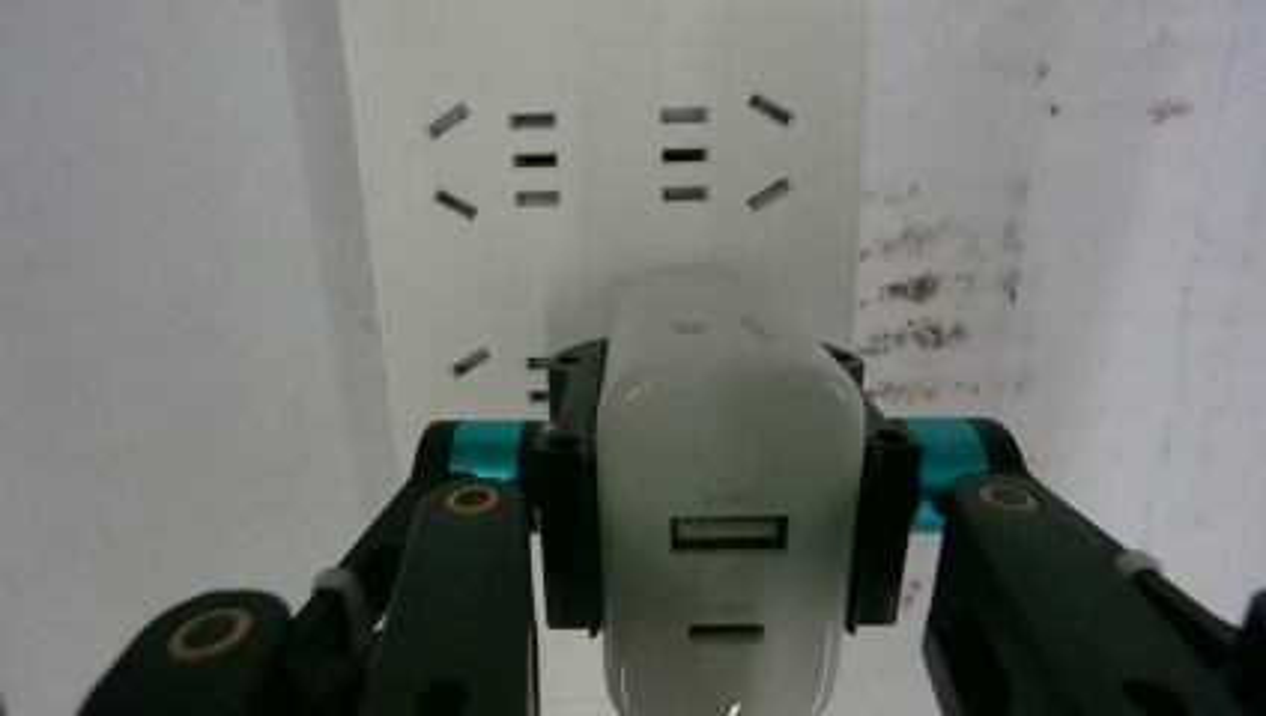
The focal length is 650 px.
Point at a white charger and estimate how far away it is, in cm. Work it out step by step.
Pixel: (733, 419)
Edge pixels: (598, 492), (858, 492)
Span in the image = 858 - 598 = 260 px
Actual span ≈ 3.0 cm
Depth = focal length · actual span / span in the image = 650 · 3.0 / 260 = 7.5 cm
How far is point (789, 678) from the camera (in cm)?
8.3
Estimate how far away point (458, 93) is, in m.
0.108
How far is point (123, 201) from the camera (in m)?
0.142
